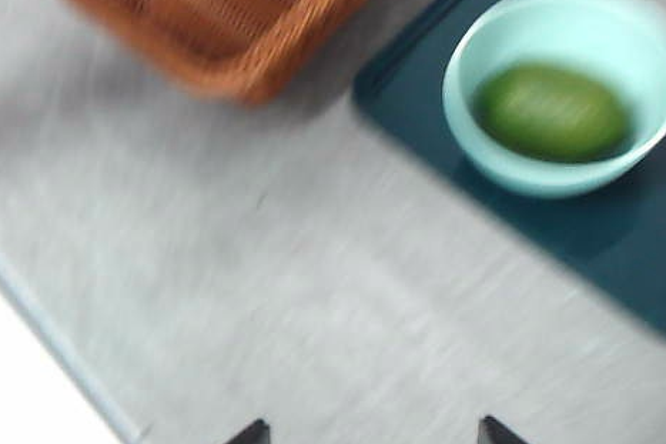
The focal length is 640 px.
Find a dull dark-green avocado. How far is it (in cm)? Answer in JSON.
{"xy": [555, 112], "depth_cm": 34.4}
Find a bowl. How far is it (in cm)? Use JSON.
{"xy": [566, 33], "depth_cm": 37.2}
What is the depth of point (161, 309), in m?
0.396
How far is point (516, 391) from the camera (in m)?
0.341
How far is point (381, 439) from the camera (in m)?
0.345
